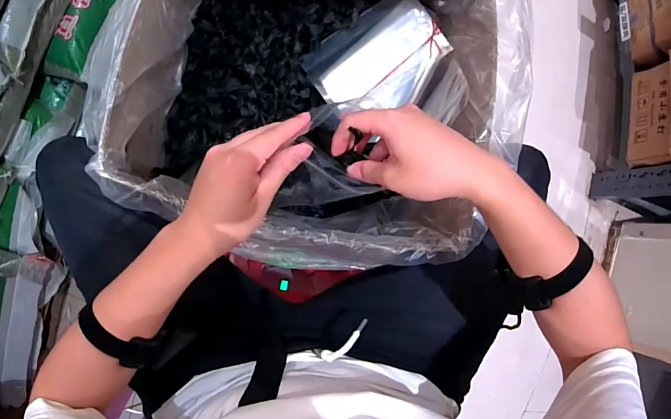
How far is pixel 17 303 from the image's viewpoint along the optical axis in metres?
0.649

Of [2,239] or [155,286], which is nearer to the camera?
[155,286]

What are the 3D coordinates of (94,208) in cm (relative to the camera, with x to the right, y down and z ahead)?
(-29.4, 0.4, 44.4)

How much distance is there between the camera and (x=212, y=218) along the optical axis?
313 mm

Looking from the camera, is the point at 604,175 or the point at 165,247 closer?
the point at 165,247

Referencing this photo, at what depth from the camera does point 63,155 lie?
454mm

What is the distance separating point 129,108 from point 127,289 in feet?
0.882

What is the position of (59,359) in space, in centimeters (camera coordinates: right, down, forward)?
(-23.5, 14.1, 28.5)

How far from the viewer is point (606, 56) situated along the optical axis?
117.6 centimetres

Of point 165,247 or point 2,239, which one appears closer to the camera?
point 165,247

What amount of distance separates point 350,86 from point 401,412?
496mm

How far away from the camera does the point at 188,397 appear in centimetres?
41.1

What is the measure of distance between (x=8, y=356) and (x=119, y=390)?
61.5cm

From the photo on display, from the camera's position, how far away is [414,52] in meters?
0.636

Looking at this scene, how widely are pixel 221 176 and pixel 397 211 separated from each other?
1.189ft

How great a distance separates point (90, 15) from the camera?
1.953 ft

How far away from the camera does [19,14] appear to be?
0.442 m

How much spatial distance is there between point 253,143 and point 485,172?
0.606ft

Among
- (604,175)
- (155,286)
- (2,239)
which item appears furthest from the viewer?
(604,175)

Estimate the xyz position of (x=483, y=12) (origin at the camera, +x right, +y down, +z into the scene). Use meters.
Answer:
(0.210, -0.259, 0.488)

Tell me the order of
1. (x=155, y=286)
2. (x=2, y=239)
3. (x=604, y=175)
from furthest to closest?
1. (x=604, y=175)
2. (x=2, y=239)
3. (x=155, y=286)

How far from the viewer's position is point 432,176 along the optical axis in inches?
12.42

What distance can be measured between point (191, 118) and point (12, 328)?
0.603m
